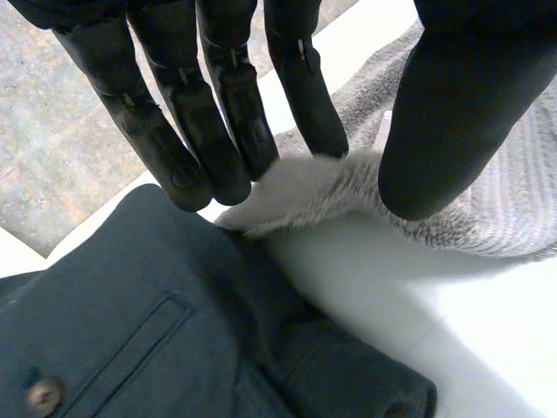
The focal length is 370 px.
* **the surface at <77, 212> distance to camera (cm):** 61.2
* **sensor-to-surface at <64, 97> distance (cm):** 53.4
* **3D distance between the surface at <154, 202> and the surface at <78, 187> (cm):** 45.0
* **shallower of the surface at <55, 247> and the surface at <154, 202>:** surface at <154, 202>
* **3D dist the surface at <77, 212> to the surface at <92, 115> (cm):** 16.5
